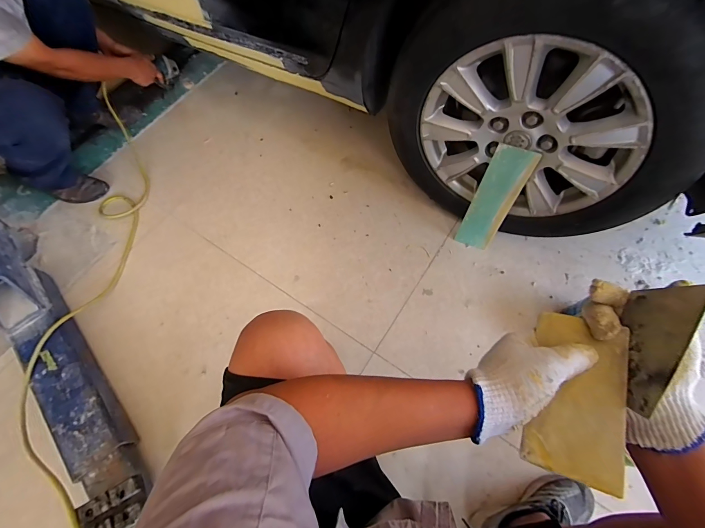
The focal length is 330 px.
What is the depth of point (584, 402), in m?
0.336
